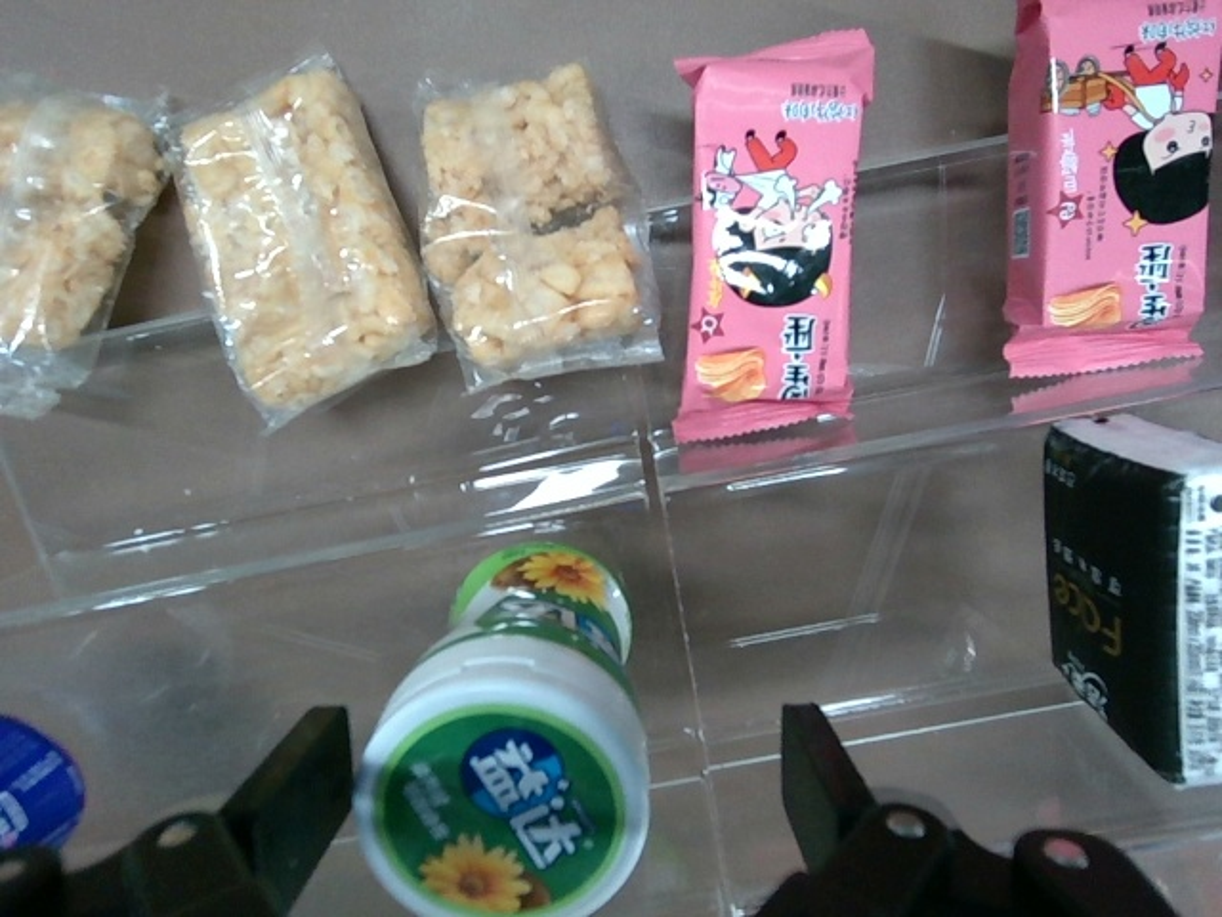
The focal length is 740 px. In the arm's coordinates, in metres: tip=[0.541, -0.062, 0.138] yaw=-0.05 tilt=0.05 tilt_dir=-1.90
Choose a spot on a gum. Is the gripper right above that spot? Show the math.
Gum: at (506, 795)
Going straight down, the gripper lands at: (573, 712)
Error right in the picture ≈ -0.011 m
Error up in the picture ≈ -0.004 m
Picture right, in the arm's axes = (cos(yaw), sin(yaw)) = (cos(-0.05), sin(-0.05)) = (0.999, -0.050)
Picture up, in the arm's axes = (-sin(yaw), cos(yaw)) = (0.050, 0.999)
Move = error right · picture right + error up · picture up = -0.011 · (0.999, -0.050) + (-0.004) · (0.050, 0.999) = (-0.011, -0.003) m
Target = tip + move = (0.541, -0.062) + (-0.011, -0.003) = (0.530, -0.065) m
Distance to move = √((-0.011)² + (-0.003)²) = 0.011 m
Lined up (within 0.02 m)? 0.011 < 0.02, so yes
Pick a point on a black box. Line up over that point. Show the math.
Black box: at (1135, 595)
Going straight down, the gripper lands at: (573, 712)
Error right in the picture ≈ 0.126 m
Error up in the picture ≈ 0.018 m
Picture right, in the arm's axes = (cos(yaw), sin(yaw)) = (cos(-0.05), sin(-0.05)) = (0.999, -0.050)
Picture up, in the arm's axes = (-sin(yaw), cos(yaw)) = (0.050, 0.999)
Move = error right · picture right + error up · picture up = 0.126 · (0.999, -0.050) + 0.018 · (0.050, 0.999) = (0.127, 0.012) m
Target = tip + move = (0.541, -0.062) + (0.127, 0.012) = (0.668, -0.050) m
Distance to move = √(0.127² + 0.012²) = 0.128 m
Already lined up (within 0.02 m)? 0.128 ≥ 0.02, so no
